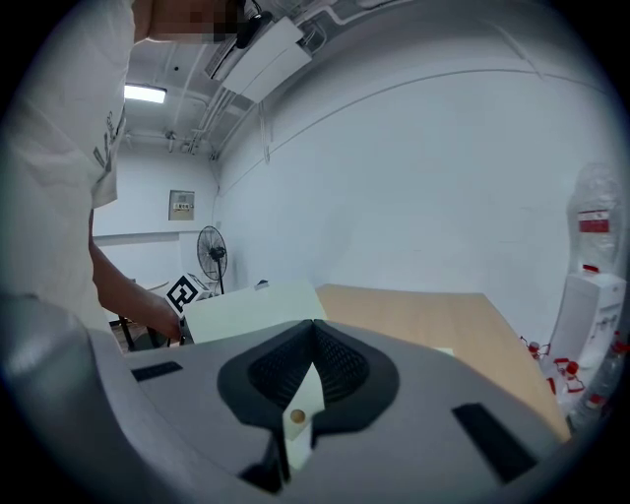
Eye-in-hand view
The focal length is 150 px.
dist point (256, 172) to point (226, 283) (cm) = 198
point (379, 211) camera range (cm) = 86
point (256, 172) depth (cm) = 165
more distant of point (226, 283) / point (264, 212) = point (226, 283)
